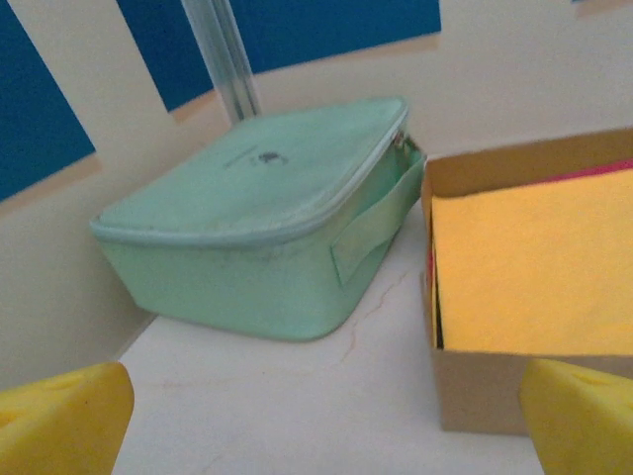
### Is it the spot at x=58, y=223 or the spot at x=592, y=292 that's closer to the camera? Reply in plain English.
It's the spot at x=592, y=292.

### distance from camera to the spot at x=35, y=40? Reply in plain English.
0.312 m, roughly.

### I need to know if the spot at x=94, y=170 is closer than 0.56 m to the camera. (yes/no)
Yes.

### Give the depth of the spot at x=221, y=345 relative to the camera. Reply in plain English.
Roughly 0.287 m.

